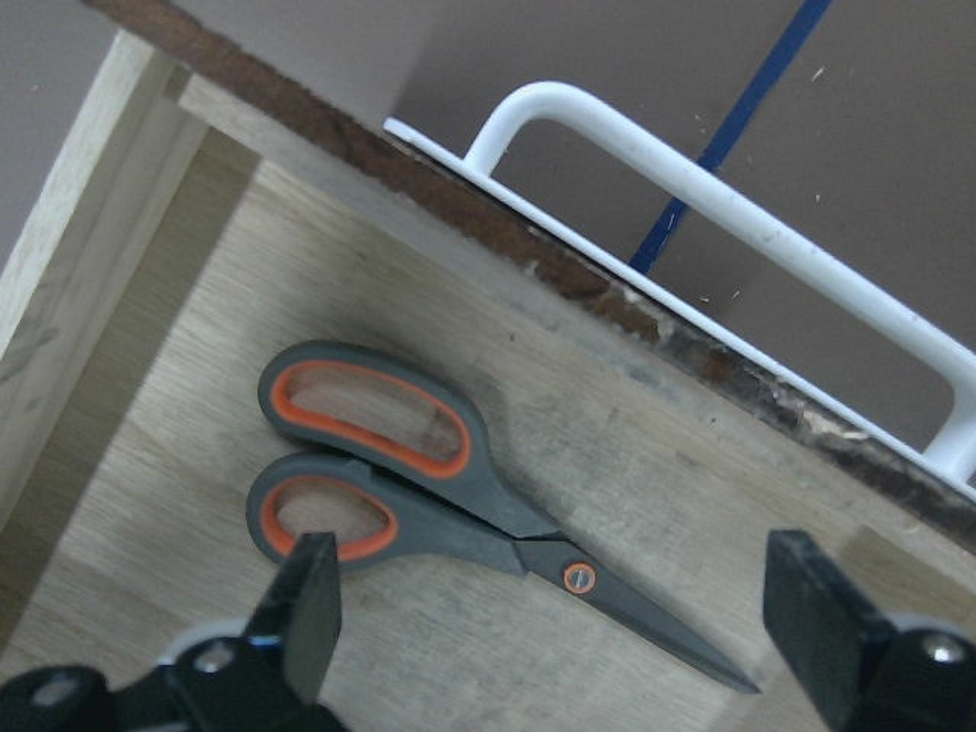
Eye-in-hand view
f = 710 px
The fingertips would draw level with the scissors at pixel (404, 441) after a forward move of 3 inches.
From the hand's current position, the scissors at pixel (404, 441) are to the left.
